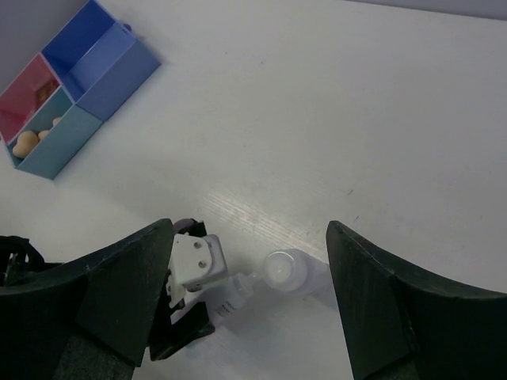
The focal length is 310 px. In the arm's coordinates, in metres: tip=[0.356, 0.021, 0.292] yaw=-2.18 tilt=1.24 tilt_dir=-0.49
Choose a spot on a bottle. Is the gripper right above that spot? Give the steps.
Bottle: at (295, 273)
Where the gripper would land: (305, 259)
Error right in the picture ≈ -0.008 m
Error up in the picture ≈ -0.012 m
Picture right, in the arm's axes = (cos(yaw), sin(yaw)) = (cos(-2.18), sin(-2.18)) = (-0.572, -0.820)
Picture up, in the arm's axes = (-sin(yaw), cos(yaw)) = (0.820, -0.572)
Move = error right × picture right + error up × picture up = -0.008 × (-0.572, -0.820) + (-0.012) × (0.820, -0.572) = (-0.005, 0.013) m
New position = tip + move = (0.356, 0.021) + (-0.005, 0.013) = (0.351, 0.034) m
Length of the move = √((-0.005)² + 0.013²) = 0.014 m
Lined up (within 0.02 m)? 0.014 < 0.02, so yes
